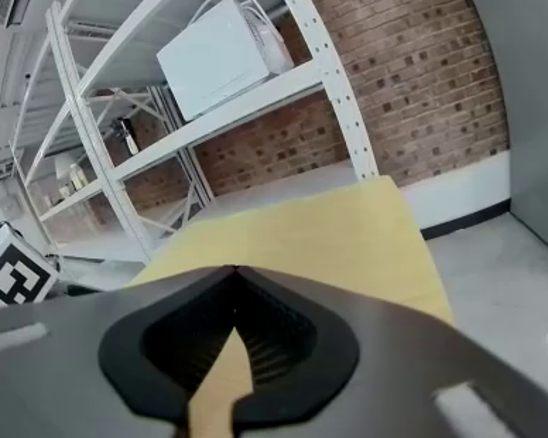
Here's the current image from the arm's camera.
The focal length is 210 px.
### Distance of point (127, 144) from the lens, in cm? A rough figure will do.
That's 70 centimeters.

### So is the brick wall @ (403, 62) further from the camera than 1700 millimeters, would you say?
No

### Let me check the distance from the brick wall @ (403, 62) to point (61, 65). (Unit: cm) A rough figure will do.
I get 163 centimeters.

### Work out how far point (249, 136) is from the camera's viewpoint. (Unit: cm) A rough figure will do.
Close to 114 centimeters.

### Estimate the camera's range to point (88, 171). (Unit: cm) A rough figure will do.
Roughly 170 centimeters from the viewpoint.

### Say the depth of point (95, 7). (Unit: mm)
Roughly 451 millimeters.

